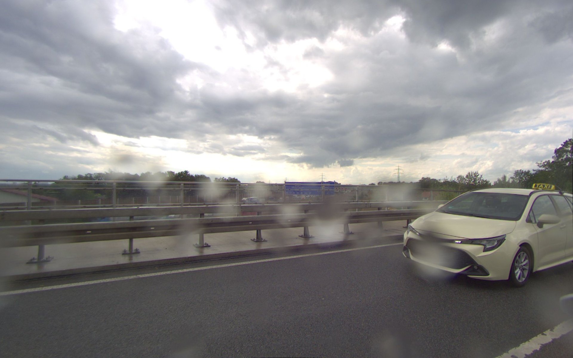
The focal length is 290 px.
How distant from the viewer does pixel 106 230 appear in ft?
16.9

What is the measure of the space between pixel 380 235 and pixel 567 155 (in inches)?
2975

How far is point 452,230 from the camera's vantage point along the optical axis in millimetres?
5467

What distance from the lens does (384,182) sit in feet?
44.6

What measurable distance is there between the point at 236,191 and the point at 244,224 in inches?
145

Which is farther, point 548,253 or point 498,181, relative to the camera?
point 498,181

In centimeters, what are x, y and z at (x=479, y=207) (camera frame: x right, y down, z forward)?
(339, 45, 522)

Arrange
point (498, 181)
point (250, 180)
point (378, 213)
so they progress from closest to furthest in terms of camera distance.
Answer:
point (378, 213), point (250, 180), point (498, 181)

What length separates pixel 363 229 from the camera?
325 inches

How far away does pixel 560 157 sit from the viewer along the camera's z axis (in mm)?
60125

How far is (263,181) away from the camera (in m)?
10.5

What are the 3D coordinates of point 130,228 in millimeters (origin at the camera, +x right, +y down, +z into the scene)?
(-2856, 819, 5321)

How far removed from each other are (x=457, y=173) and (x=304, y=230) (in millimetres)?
77149

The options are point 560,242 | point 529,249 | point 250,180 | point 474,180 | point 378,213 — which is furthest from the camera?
point 474,180

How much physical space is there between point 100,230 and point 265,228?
13.1 ft

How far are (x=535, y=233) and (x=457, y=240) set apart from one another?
1135mm

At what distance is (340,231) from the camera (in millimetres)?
8062

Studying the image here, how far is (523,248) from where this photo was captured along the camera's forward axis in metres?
4.69

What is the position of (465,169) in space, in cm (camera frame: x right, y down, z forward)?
(4419, -295, 7358)

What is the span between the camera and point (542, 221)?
198 inches

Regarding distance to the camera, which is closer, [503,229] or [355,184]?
[503,229]

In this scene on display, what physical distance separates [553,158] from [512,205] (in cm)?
7773

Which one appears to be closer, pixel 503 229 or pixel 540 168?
pixel 503 229
